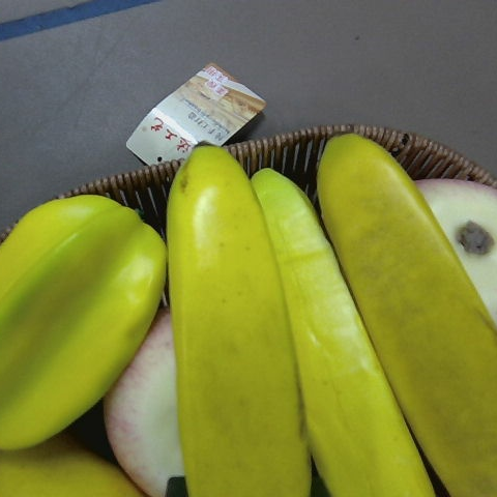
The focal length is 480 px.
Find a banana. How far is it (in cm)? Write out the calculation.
Pixel: (243, 444)
Edge pixels: (174, 332), (286, 316)
Span in the image = sqrt((286 - 174)**2 + (332 - 316)**2) = 113 px
Physical span ~ 3.5 cm
Distance = focal length * physical span / span in the image = 480 * 3.5 / 113 = 14.9 cm
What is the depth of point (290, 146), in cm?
22.6
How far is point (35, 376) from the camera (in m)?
0.17
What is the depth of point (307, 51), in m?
0.28
